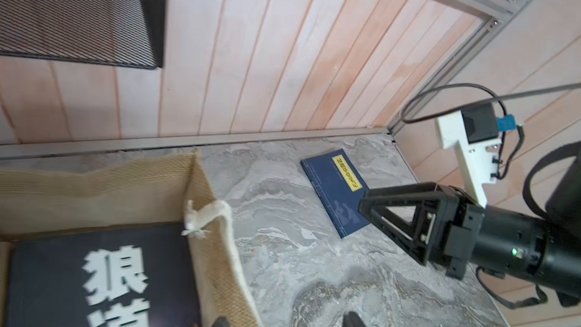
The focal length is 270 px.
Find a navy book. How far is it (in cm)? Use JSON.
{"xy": [334, 196], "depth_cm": 57.8}
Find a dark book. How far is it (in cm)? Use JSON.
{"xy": [95, 321], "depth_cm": 23.4}
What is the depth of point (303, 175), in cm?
58.8
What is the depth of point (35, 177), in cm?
19.3
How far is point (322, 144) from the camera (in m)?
0.67
